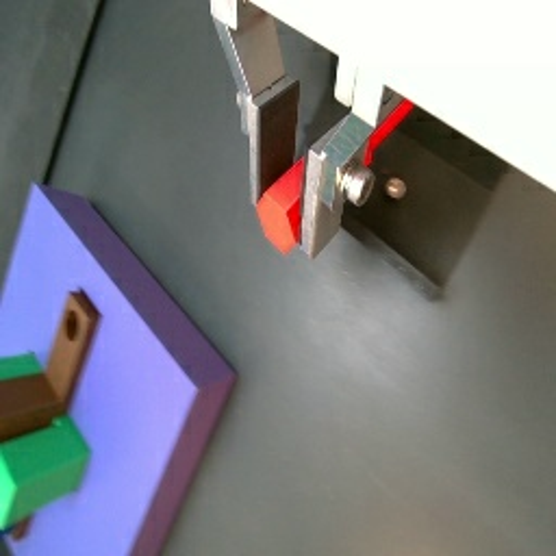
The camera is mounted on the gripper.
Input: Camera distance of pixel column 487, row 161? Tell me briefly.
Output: The camera is separated from pixel column 487, row 161 by 7.4 in.
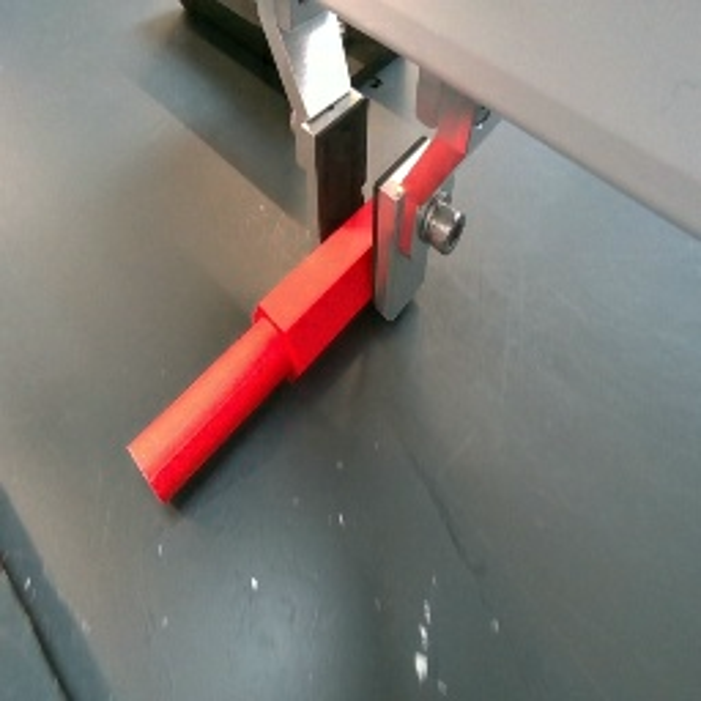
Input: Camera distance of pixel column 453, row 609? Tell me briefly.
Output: The camera is separated from pixel column 453, row 609 by 4.2 in.
